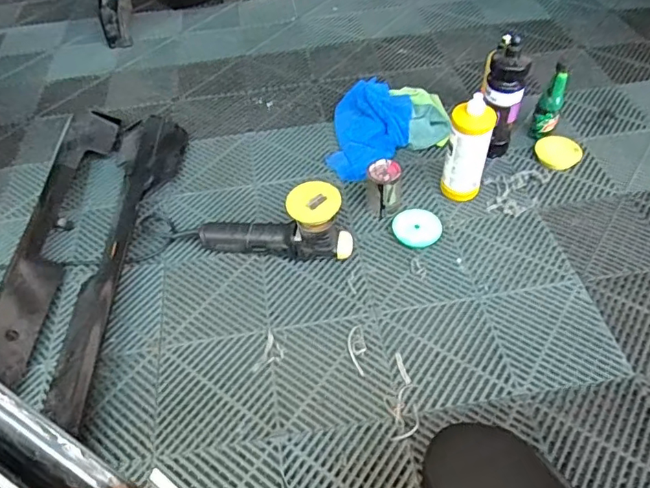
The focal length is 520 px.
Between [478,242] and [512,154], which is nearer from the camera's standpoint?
[478,242]

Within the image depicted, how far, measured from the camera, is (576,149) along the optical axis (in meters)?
1.158

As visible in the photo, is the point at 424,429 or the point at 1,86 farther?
the point at 1,86

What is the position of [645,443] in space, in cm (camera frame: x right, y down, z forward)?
(48.0, 29.9, 78.1)

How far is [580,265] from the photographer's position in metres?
0.995

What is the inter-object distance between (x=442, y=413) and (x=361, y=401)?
0.130 metres

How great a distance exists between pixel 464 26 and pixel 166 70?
0.885 meters

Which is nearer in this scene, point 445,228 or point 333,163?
point 445,228

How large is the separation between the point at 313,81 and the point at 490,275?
762mm

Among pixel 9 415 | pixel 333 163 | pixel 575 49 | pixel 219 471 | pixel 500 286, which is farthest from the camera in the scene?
pixel 575 49

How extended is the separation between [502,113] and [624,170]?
297 mm

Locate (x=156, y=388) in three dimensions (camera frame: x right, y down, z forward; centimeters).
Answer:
(-28.5, 24.4, 88.1)

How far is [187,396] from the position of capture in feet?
2.854

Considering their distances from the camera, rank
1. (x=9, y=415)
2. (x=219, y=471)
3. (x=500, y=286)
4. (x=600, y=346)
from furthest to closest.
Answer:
(x=500, y=286) > (x=600, y=346) > (x=219, y=471) > (x=9, y=415)

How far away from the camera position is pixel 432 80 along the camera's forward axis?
4.650ft

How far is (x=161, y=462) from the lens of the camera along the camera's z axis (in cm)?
79.9

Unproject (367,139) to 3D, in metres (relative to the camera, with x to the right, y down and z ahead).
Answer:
(0.101, -0.246, 1.227)

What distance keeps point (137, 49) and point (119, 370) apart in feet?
3.565

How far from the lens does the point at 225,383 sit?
0.880 m

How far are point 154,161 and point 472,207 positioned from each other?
72.2 centimetres

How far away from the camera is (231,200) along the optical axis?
3.801 ft

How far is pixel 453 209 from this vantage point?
3.638ft

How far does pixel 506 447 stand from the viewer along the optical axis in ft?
1.678
